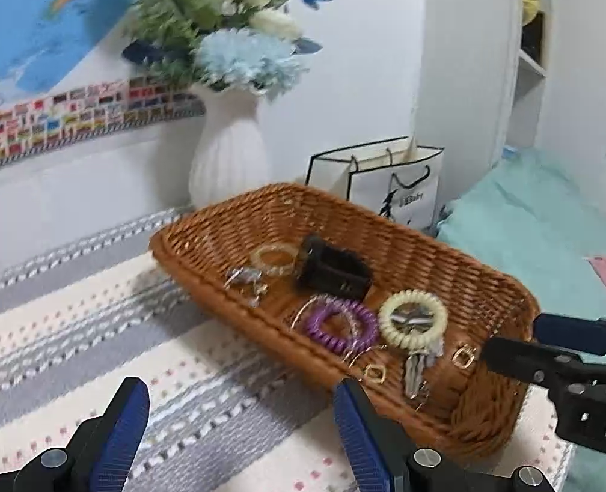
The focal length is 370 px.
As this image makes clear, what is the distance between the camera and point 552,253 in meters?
0.520

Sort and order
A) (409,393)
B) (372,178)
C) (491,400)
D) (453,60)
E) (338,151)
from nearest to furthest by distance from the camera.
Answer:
(491,400)
(409,393)
(372,178)
(338,151)
(453,60)

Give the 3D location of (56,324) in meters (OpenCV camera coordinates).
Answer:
(-0.216, 0.066, 0.269)

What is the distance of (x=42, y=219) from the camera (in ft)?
1.062

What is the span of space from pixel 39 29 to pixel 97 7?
0.209ft

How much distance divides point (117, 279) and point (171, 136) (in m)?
0.186

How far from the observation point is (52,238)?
0.338 metres

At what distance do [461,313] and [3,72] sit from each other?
474 mm

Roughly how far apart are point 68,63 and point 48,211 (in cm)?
15.9

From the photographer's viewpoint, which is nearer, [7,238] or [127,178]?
[7,238]

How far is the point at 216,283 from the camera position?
235 mm

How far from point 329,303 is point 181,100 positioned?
29.6 centimetres

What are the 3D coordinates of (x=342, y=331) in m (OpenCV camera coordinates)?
(0.030, 0.061, 0.263)

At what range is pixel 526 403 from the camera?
247 millimetres

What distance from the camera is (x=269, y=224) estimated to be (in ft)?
1.260

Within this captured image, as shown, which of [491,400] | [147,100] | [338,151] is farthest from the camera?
[338,151]

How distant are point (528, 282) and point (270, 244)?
305 mm

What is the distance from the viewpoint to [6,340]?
9.41 inches

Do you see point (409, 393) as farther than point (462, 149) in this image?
No

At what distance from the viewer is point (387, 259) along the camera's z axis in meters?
0.341

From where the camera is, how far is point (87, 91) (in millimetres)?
311

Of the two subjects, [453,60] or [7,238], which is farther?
[453,60]

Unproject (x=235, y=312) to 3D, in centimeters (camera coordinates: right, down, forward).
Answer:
(-4.1, 4.0, 21.9)
